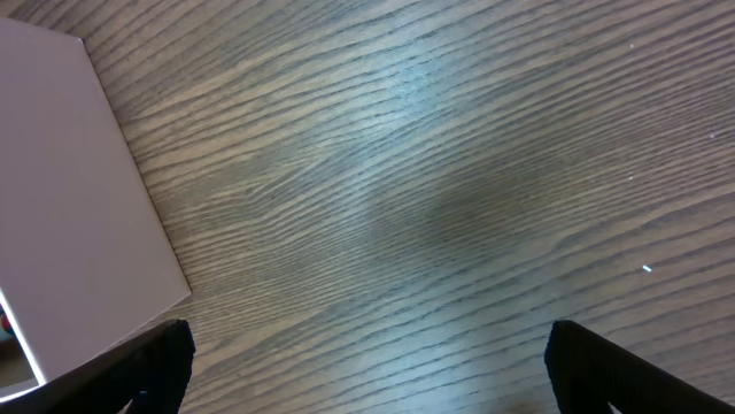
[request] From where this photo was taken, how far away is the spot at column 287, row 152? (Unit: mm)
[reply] 234 mm.
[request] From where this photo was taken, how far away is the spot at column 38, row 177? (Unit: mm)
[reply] 185 mm.
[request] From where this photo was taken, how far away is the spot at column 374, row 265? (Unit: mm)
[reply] 237 mm.
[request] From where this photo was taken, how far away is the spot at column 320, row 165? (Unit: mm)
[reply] 231 mm.
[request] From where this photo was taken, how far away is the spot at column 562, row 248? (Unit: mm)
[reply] 216 mm.
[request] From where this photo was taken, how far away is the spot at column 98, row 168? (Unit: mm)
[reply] 221 mm.
